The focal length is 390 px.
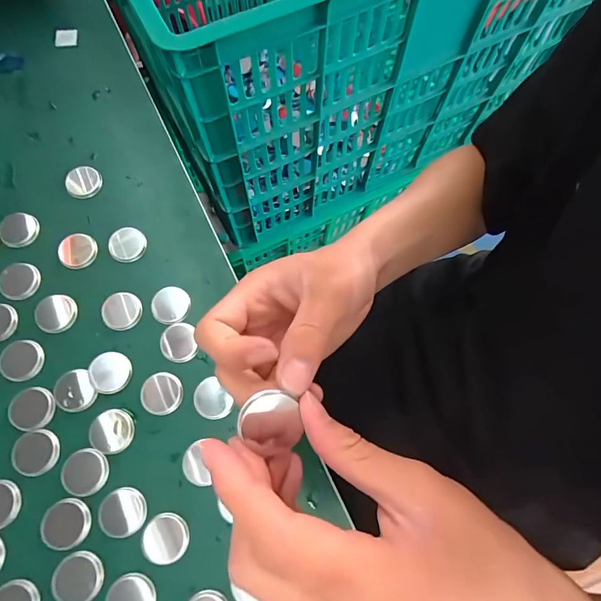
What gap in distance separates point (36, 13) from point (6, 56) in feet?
0.190

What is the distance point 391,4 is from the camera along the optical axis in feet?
1.280

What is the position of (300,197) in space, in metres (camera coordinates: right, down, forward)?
(-0.001, -0.175, 0.654)

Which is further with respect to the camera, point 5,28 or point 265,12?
point 5,28

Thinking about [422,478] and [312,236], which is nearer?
[422,478]

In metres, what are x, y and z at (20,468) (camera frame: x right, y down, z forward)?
(-0.199, 0.119, 0.273)

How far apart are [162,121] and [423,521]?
1.282ft

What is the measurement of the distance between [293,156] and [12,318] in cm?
37.7

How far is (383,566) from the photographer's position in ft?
0.420

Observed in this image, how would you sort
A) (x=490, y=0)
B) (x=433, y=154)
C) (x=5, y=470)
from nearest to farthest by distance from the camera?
(x=5, y=470) < (x=490, y=0) < (x=433, y=154)

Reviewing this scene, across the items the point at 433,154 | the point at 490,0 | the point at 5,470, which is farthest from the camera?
the point at 433,154

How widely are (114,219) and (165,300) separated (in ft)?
0.292

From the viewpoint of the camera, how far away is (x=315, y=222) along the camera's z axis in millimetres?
721

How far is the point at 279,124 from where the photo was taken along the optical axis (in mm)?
466

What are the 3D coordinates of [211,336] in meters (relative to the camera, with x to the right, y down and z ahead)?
(-0.044, 0.018, 0.189)

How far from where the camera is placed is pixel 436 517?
0.147 metres

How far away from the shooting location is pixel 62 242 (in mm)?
322

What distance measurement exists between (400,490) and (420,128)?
0.620 metres

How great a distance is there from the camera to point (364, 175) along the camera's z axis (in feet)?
2.255

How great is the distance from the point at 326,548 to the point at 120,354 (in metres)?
0.229

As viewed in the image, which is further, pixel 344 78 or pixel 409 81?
pixel 409 81

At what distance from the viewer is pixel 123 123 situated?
369 millimetres

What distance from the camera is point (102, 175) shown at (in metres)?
0.348
